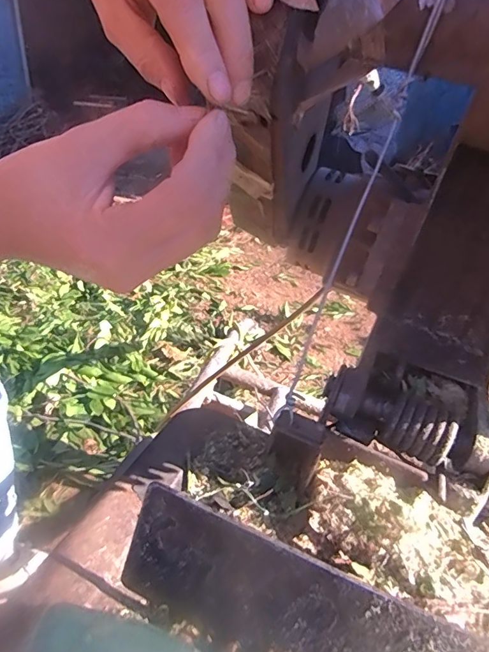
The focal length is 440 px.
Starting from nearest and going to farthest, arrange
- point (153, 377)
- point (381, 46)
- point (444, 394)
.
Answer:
point (381, 46)
point (444, 394)
point (153, 377)

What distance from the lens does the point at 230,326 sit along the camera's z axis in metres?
1.531

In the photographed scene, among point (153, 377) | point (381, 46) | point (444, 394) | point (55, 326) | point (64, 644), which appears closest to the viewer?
point (64, 644)

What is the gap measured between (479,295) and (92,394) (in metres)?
1.065

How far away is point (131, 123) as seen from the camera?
193 millimetres

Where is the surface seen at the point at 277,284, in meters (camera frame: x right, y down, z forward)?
(0.133, -0.171, 1.838)

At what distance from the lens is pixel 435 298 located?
35.6cm

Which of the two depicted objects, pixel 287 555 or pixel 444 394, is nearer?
pixel 287 555

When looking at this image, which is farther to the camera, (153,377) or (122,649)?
(153,377)

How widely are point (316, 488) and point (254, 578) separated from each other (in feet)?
0.313

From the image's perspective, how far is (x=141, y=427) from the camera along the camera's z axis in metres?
1.127

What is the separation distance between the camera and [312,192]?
368 millimetres

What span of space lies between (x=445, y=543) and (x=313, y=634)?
0.365 feet

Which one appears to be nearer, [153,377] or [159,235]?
[159,235]

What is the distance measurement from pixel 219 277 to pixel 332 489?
163.0cm

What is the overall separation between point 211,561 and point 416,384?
189mm

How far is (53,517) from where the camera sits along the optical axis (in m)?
0.897

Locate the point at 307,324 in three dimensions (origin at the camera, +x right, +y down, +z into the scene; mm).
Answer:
(225, -6, 1597)

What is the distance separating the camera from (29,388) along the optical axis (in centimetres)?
116.5

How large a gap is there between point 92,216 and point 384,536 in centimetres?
22.9

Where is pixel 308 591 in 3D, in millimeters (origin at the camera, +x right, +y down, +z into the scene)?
(26, 108, 183)

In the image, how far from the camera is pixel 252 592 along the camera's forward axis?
7.50 inches

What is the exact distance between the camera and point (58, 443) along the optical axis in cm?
107.0
